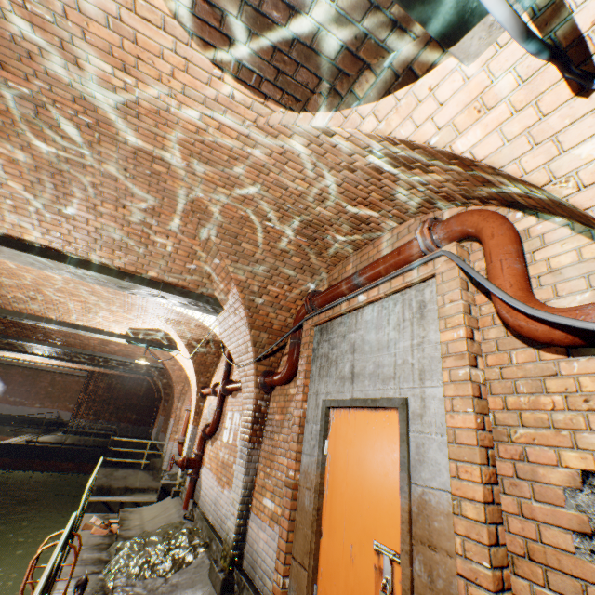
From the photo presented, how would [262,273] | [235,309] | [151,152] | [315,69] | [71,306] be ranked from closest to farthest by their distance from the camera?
[315,69] < [151,152] < [262,273] < [235,309] < [71,306]

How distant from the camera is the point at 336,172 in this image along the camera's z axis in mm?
2672

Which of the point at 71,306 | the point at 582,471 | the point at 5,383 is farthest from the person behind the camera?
the point at 5,383

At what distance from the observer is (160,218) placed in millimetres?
3688

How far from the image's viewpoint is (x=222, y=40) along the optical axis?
176 centimetres

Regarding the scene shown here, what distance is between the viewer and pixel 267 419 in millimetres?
4852

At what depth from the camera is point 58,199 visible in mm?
3488

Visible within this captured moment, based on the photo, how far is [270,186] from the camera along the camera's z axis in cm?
302

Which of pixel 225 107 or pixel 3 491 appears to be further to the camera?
pixel 3 491

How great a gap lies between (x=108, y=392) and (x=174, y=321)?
1679 centimetres

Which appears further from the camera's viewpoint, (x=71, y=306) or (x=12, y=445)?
(x=12, y=445)

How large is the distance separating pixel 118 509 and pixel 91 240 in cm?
749

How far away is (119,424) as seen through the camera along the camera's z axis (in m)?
20.0

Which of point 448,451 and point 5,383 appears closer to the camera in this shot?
point 448,451

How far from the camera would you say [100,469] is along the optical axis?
1120 cm

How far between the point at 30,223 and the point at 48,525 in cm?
1988

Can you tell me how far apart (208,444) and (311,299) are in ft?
18.0

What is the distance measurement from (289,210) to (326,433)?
249 centimetres

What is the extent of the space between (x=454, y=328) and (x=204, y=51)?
2.46 m

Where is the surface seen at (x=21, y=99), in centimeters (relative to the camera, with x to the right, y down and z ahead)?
(-228, -164, 246)

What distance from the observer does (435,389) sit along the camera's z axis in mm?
2219

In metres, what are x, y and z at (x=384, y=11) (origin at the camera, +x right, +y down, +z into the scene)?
(0.42, -1.38, 1.44)

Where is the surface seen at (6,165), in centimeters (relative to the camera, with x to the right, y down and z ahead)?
(-306, -139, 313)
